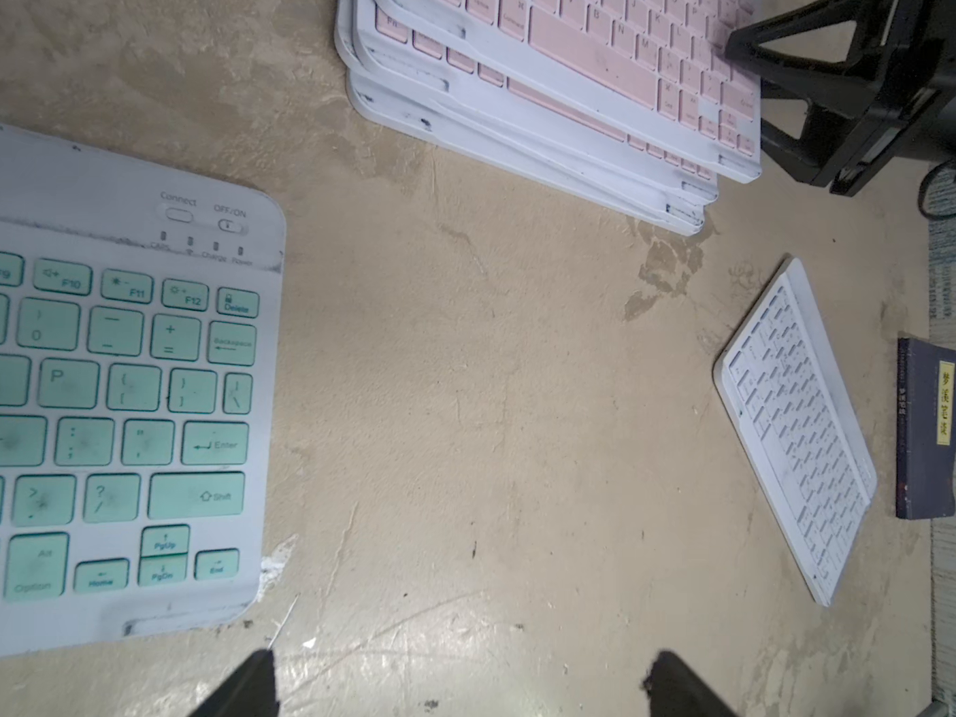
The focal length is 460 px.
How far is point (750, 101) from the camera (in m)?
0.28
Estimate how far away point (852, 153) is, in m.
0.26
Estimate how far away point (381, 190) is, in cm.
19.1
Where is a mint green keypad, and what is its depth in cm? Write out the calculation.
Location: (50, 396)
Endpoints: (61, 140), (61, 647)
Span in the image = 647 - 140 = 507 px
Physical span ~ 14.8 cm
Distance from the camera = focal length * physical span / span in the image = 460 * 14.8 / 507 = 13.4 cm
